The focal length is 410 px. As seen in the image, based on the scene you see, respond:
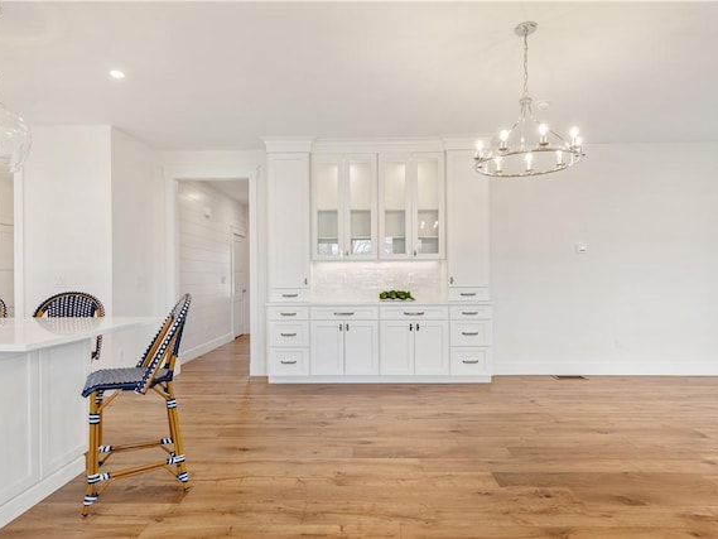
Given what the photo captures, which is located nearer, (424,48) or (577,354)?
(424,48)

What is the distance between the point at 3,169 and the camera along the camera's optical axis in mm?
2519

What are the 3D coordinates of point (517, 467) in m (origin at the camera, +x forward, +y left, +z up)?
(2.50, -0.96, -1.20)

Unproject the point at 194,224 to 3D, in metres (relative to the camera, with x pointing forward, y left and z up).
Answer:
(6.02, 2.40, 0.66)

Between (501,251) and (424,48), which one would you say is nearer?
(424,48)

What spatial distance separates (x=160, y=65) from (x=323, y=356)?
3.00 meters

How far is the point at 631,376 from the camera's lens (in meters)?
4.72

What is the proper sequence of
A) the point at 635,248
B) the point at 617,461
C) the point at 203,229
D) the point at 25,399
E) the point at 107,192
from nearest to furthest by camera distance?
the point at 25,399, the point at 617,461, the point at 107,192, the point at 635,248, the point at 203,229

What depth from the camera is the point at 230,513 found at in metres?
2.04

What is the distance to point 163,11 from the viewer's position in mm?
2339

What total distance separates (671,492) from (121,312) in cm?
470

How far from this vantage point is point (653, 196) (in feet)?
15.9

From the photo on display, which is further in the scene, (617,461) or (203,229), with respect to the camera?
(203,229)

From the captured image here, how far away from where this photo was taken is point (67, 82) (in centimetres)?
317

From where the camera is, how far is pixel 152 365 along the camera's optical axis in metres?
2.10

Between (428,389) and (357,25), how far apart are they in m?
3.28

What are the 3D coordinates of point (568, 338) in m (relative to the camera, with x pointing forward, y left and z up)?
(4.86, -2.46, -0.82)

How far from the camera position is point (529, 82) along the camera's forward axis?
326 centimetres

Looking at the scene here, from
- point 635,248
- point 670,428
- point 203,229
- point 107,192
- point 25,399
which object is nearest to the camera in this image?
point 25,399

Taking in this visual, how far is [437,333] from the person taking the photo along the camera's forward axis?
4406mm

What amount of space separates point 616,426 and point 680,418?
64 cm

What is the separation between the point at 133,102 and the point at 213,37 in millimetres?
1424

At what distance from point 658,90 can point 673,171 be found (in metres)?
1.90
